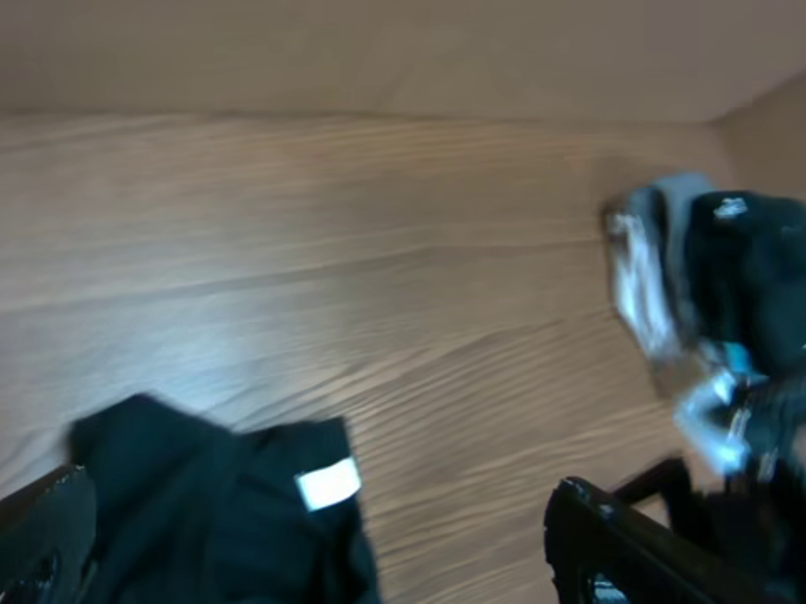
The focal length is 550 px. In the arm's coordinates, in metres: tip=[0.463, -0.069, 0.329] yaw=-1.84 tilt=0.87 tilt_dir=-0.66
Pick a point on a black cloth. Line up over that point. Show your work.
Black cloth: at (212, 536)
Where the gripper would land: (130, 490)
Offset right in the picture: about 0.055 m
Offset up in the picture: about -0.029 m
Picture right, in the arm's axes = (cos(yaw), sin(yaw)) = (cos(-1.84), sin(-1.84)) = (-0.266, -0.964)
Picture up, in the arm's axes = (-sin(yaw), cos(yaw)) = (0.964, -0.266)
Move = offset right * picture right + offset up * picture up = 0.055 * (-0.266, -0.964) + (-0.029) * (0.964, -0.266) = (-0.043, -0.045) m
New position = tip + move = (0.463, -0.069) + (-0.043, -0.045) = (0.420, -0.114) m
Distance to move = sqrt((-0.043)^2 + (-0.045)^2) = 0.062 m
Lined up to begin with (within 0.02 m)? 0.062 >= 0.02, so no
